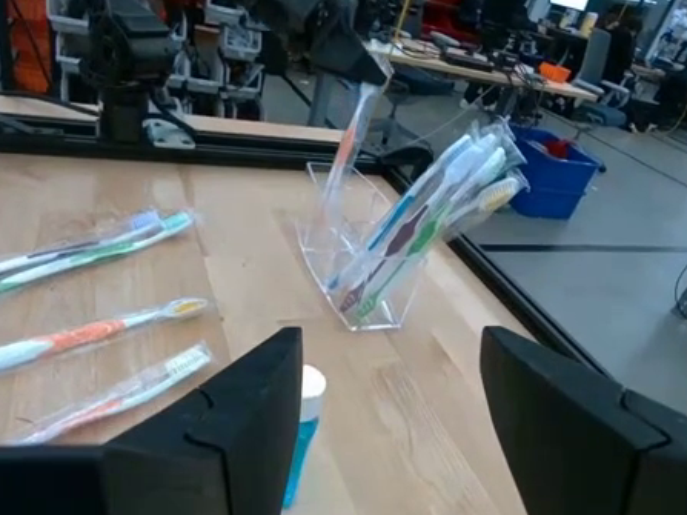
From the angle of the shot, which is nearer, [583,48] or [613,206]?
[613,206]

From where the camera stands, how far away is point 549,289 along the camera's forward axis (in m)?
2.368

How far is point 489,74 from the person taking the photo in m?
2.533

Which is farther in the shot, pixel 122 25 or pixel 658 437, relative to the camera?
pixel 122 25

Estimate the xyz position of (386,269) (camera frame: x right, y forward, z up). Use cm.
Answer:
(3.6, 41.9, -1.0)

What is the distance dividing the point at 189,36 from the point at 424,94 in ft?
5.231

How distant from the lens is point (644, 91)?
5.334 m

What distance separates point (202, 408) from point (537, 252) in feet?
9.241

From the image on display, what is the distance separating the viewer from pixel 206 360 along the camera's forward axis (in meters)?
0.362

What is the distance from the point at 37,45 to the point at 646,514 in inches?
108.31

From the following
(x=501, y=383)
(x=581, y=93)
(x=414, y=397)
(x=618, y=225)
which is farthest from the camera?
(x=618, y=225)

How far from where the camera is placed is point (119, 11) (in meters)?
0.533

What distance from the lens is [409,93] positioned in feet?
10.188

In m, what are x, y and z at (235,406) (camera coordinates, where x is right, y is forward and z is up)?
(-0.015, 0.068, -0.021)

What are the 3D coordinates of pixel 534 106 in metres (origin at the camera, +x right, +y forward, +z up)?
(1.168, 3.043, 0.923)

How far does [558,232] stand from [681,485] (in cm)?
320.9

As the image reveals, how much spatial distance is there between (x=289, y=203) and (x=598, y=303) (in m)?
2.201

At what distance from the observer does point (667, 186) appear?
4386mm

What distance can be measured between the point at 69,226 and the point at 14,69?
232.5 centimetres

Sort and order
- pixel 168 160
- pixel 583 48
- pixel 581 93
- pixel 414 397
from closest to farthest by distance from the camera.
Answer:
pixel 414 397
pixel 168 160
pixel 581 93
pixel 583 48

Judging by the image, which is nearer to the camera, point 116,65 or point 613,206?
point 116,65

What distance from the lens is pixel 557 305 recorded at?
2275mm

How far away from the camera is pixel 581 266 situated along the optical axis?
266.6 centimetres
